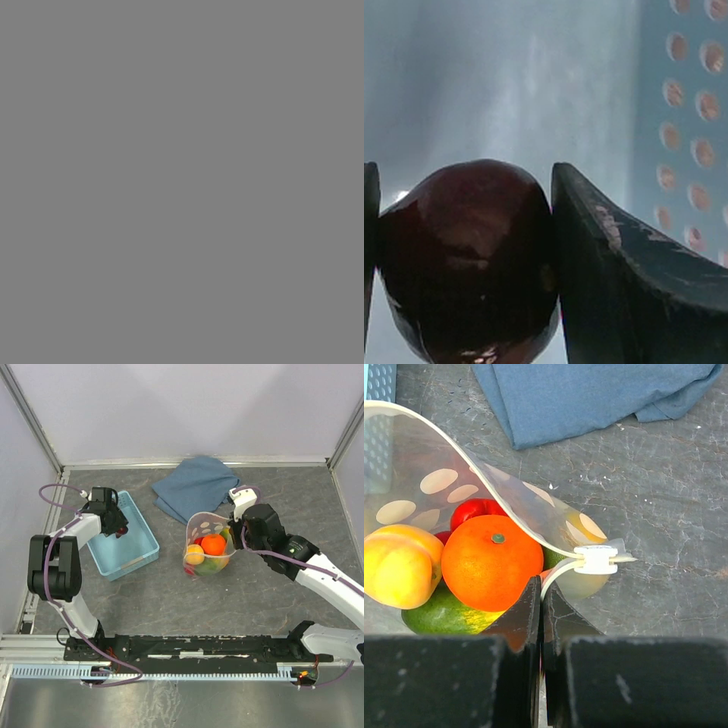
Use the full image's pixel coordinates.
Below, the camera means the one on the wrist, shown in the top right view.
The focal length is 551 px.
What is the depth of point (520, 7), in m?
0.173
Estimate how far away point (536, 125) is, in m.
0.185
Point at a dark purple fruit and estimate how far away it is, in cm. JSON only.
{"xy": [468, 268], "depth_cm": 11.4}
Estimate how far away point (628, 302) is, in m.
0.075
